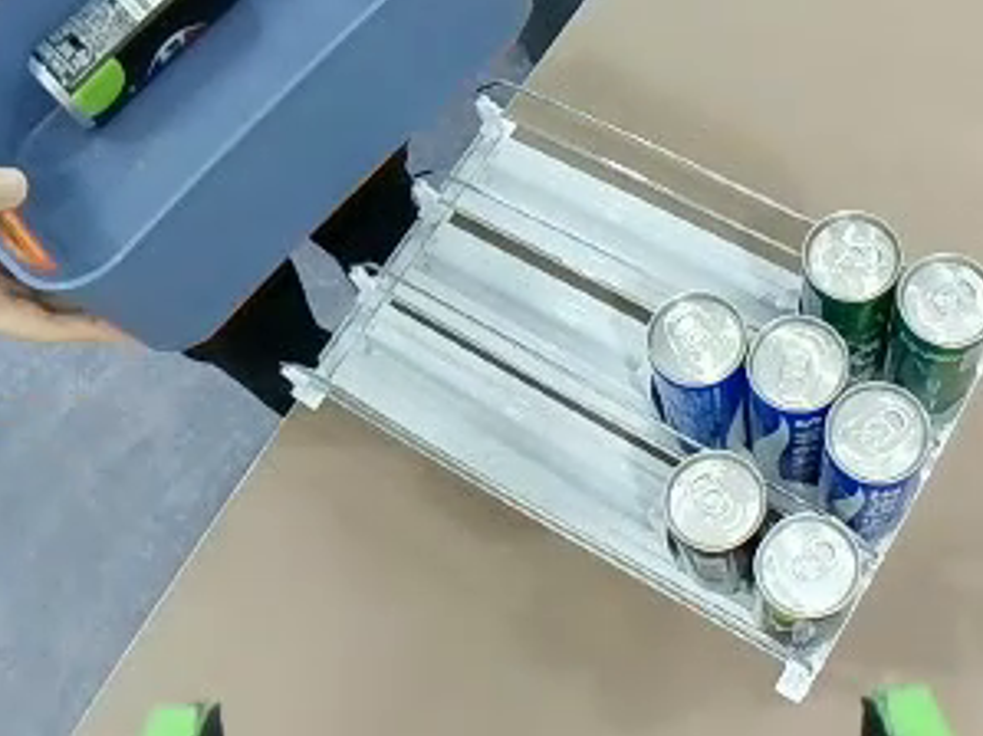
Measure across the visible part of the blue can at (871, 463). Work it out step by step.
Real size ≈ 4.7 cm
Edges: (828, 460), (923, 468)
Size in the image = √((923 - 828)² + (468 - 460)²) = 95 px
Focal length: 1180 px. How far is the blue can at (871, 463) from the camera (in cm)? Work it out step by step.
Distance = focal length · real size / size in the image = 1180 · 4.7 / 95 = 58.4 cm
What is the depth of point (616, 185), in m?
0.790
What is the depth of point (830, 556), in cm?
55.4
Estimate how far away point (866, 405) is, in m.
0.559
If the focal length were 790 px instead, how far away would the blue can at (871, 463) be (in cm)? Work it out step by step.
Distance = focal length · real size / size in the image = 790 · 4.7 / 95 = 39.1 cm
